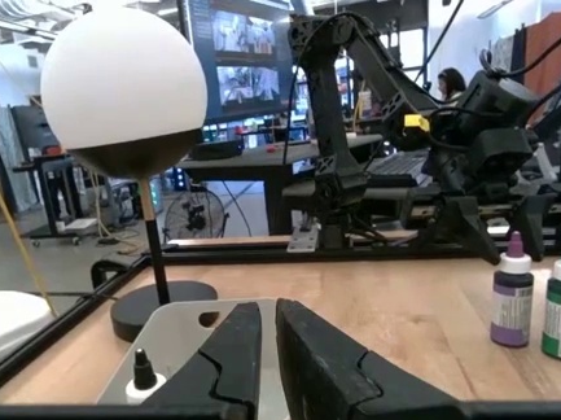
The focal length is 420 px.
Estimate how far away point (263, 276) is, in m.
0.712
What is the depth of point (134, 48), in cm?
44.6
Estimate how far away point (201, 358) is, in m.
0.073
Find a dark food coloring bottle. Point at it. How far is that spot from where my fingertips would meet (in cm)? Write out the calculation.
Where the fingertips would meet: pixel (263, 311), depth ≈ 11.0 cm
Dark food coloring bottle: pixel (513, 279), depth ≈ 41.5 cm
Forward = object depth − fingertip depth = 41.5 − 11.0 = 30.5 cm
Right of the fingertips ≈ 27.8 cm
Down from the fingertips ≈ 2.2 cm
Straight-line distance = √(forward² + right² + down²) = √(30.5² + 27.8² + 2.2²) = 41.3 cm
